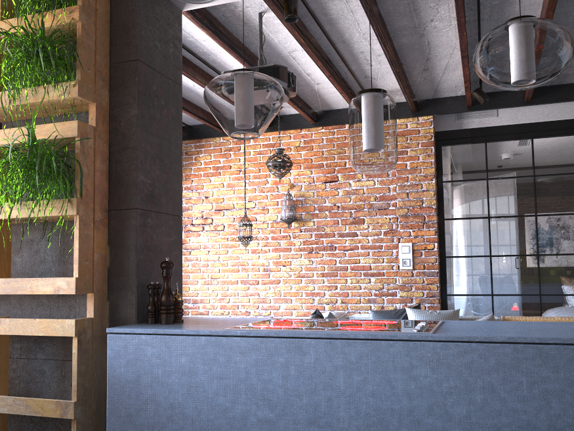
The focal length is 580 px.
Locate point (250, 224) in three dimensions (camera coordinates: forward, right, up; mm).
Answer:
(5952, -377, -91)

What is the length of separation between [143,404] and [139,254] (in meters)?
0.65

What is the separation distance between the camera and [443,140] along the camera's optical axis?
589cm

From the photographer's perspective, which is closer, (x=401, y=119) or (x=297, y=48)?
(x=297, y=48)

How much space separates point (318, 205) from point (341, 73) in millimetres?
1547

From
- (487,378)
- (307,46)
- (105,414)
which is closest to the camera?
(487,378)

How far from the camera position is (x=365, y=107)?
235 cm

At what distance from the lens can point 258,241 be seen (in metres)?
6.23

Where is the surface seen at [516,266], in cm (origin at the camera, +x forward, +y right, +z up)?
(557, 219, -49)

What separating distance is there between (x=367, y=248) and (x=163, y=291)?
3.63 meters

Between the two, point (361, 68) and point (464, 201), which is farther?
point (464, 201)

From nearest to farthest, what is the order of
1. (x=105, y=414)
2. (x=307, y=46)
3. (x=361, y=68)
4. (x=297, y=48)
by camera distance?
(x=105, y=414), (x=307, y=46), (x=297, y=48), (x=361, y=68)

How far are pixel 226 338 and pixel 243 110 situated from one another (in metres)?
0.98

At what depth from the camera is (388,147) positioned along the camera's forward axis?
92.1 inches

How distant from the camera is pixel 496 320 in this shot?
5.09 m

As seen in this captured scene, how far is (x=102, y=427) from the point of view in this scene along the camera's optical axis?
8.09ft

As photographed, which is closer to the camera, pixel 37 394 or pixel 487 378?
pixel 487 378

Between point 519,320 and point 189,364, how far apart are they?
3736 millimetres

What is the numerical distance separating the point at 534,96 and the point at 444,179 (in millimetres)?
1105

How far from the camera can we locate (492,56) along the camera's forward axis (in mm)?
2190

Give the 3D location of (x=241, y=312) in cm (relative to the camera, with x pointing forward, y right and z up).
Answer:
(622, -49, -104)

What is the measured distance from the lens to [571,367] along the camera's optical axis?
5.79 feet

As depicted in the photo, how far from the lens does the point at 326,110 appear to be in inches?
239
